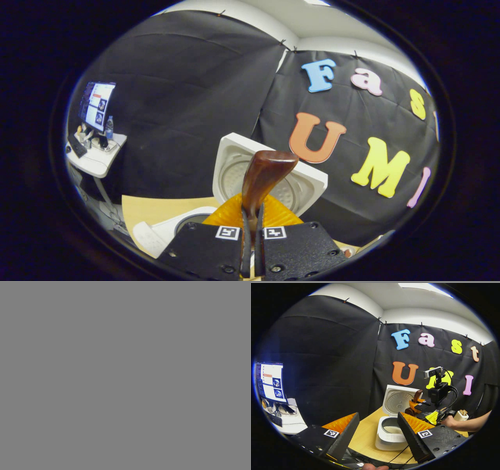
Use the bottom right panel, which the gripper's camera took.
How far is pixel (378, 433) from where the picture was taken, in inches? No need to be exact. 11
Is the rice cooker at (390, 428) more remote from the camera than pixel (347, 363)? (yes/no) No
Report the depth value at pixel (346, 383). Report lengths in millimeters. 791
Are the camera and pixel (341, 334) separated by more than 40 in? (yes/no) No
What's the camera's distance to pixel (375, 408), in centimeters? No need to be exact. 105
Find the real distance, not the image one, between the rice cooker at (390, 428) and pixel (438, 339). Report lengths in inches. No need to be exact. 47
